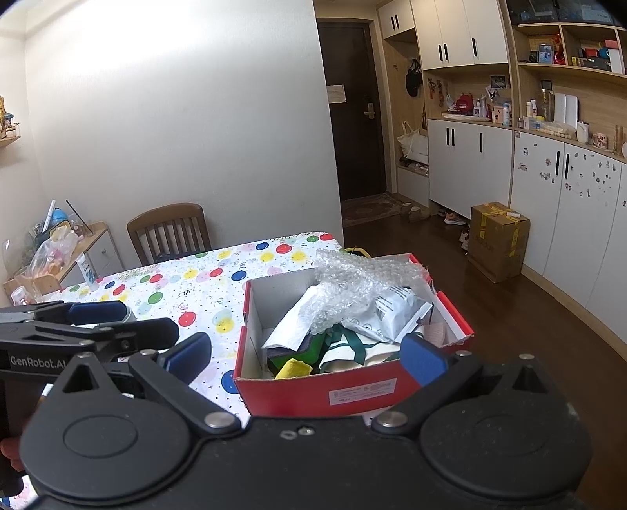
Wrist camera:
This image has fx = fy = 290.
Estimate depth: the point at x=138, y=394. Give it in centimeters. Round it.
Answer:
Depth: 7 centimeters.
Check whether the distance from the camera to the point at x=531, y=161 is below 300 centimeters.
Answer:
Yes.
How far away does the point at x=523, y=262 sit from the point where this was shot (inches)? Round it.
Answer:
The depth is 63 inches.
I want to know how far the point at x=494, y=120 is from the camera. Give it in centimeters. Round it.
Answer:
Estimated at 168 centimeters.
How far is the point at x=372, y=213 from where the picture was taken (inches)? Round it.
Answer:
I'd say 112 inches.
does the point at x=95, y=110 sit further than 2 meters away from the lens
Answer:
No.
